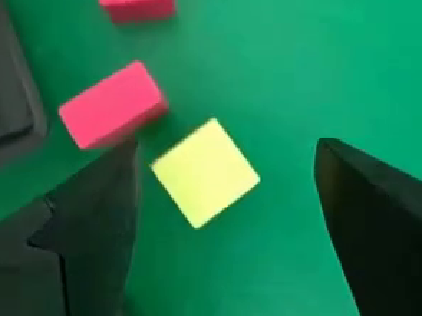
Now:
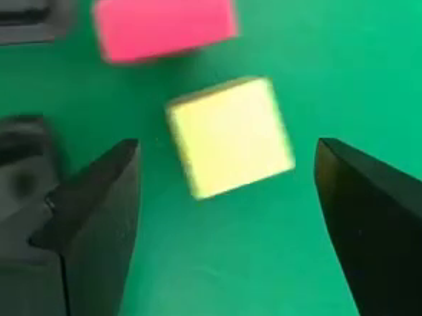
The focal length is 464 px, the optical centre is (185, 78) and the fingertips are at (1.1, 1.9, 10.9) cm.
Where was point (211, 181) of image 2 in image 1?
[200, 214]
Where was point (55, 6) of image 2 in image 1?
[35, 120]
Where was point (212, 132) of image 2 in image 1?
[189, 175]
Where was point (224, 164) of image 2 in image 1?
[205, 196]
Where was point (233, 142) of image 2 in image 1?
[207, 177]
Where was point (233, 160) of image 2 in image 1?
[210, 190]
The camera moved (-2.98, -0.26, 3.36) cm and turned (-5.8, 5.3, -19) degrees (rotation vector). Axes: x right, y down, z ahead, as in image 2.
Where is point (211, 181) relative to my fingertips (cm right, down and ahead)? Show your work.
Match in image 1: (200, 214)
Lens distortion: small
With the camera's turn undone = (200, 214) rotated by (5.8, -5.3, 19) degrees = (121, 156)
Parallax in x = 121 - 211 = -90 px
Pixels from centre = 121 - 185 = -64 px
Depth = (focal length * move right - pixels from centre * move ahead) / parallax = (464 * (-2.98) - (-64) * 3.36) / (-90) = (-1382.72 - (-215.04)) / (-90) = -1167.68 / (-90) = 13.0 cm
Right of the camera = (x - centre x) * depth / focal length = (211 - 185) * 13.0 / 464 = 0.7 cm
Down from the camera = (y - centre y) * depth / focal length = (181 - 78) * 13.0 / 464 = 2.9 cm
Offset = (right, down, depth) - fingertips = (0.7, 2.9, 13.0) - (1.1, 1.9, 10.9) = (-0.4, 1.0, 2.1) cm
Would closing now pinch that exact spot? no
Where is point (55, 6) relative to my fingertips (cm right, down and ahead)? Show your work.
Match in image 1: (35, 120)
Lens distortion: small
With the camera's turn undone = (35, 120) rotated by (5.8, -5.3, 19) degrees = (-11, 14)
Parallax in x = -11 - 55 = -66 px
Pixels from centre = -11 - 185 = -196 px
Depth = (focal length * move right - pixels from centre * move ahead) / parallax = (464 * (-2.98) - (-196) * 3.36) / (-66) = (-1382.72 - (-658.56)) / (-66) = -724.16 / (-66) = 11.0 cm
Right of the camera = (x - centre x) * depth / focal length = (55 - 185) * 11.0 / 464 = -3.1 cm
Down from the camera = (y - centre y) * depth / focal length = (6 - 78) * 11.0 / 464 = -1.7 cm
Offset = (right, down, depth) - fingertips = (-3.1, -1.7, 11.0) - (1.1, 1.9, 10.9) = (-4.2, -3.6, 0.1) cm
Would closing now pinch that exact spot? no
